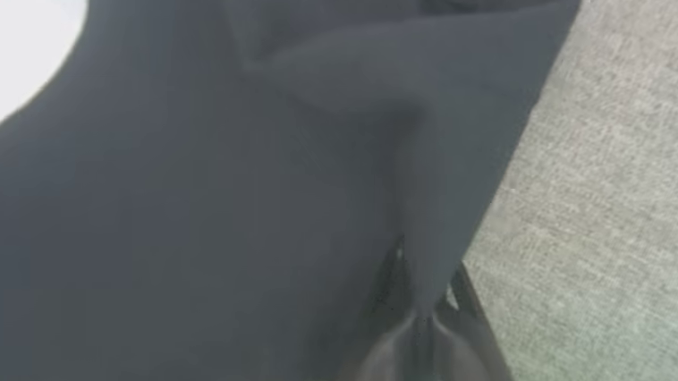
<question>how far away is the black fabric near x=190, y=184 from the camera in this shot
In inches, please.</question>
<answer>5.5 in, roughly.</answer>
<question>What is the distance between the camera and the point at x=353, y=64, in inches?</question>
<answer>Depth: 4.8 in.</answer>
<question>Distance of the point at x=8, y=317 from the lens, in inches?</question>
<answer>The camera is 5.7 in from the point at x=8, y=317.</answer>
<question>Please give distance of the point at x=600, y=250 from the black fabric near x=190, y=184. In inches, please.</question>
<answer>Around 4.5 in, point to point.</answer>
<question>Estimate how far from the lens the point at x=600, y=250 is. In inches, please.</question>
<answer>I'd say 3.9 in.</answer>
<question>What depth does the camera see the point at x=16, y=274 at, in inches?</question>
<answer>Depth: 5.8 in.</answer>
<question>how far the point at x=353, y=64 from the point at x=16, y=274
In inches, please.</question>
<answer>They're about 4.7 in apart.</answer>
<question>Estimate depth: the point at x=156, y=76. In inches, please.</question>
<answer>Estimated at 5.8 in.</answer>
